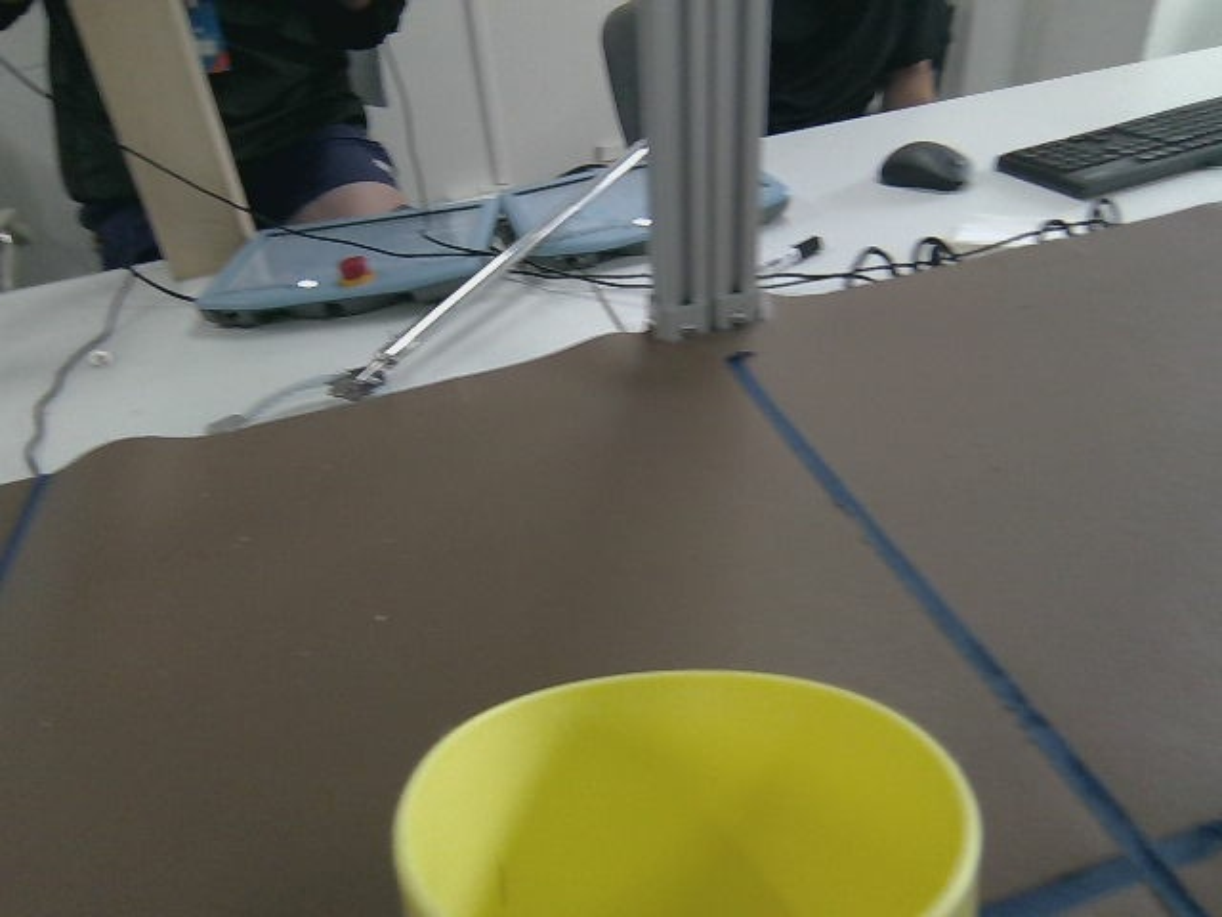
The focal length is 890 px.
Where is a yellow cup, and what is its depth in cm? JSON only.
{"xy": [652, 793], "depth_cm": 13.6}
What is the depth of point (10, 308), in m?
1.01
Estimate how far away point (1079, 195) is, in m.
0.93
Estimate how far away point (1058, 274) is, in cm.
58.4
